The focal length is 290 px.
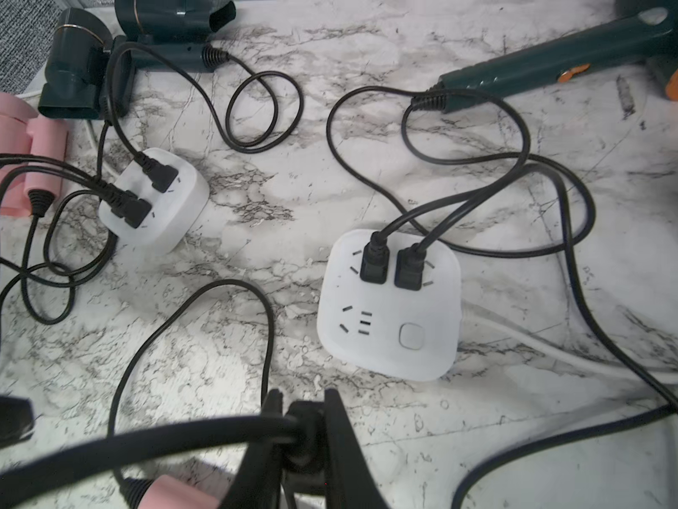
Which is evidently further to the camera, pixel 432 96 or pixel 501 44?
pixel 501 44

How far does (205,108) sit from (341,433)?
39.7 centimetres

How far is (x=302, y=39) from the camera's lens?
0.373 m

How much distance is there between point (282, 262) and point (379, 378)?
12.5cm

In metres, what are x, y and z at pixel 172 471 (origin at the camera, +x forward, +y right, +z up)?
(0.218, -0.135, -0.162)

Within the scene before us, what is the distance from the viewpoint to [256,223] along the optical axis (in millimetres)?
286

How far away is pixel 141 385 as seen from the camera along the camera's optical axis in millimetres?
243

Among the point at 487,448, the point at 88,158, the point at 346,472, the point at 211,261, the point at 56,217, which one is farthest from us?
the point at 88,158

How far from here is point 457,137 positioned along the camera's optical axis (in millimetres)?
292

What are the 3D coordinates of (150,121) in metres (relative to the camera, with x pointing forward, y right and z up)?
(0.359, -0.259, 0.170)

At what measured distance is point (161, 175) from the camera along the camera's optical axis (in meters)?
0.271

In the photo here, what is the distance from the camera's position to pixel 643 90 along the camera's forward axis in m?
0.285

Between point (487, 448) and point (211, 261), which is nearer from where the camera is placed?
point (487, 448)

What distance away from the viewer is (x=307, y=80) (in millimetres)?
346

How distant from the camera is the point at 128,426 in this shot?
233mm

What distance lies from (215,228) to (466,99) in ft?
0.904

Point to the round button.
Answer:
(410, 337)

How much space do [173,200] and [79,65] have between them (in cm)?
27.9
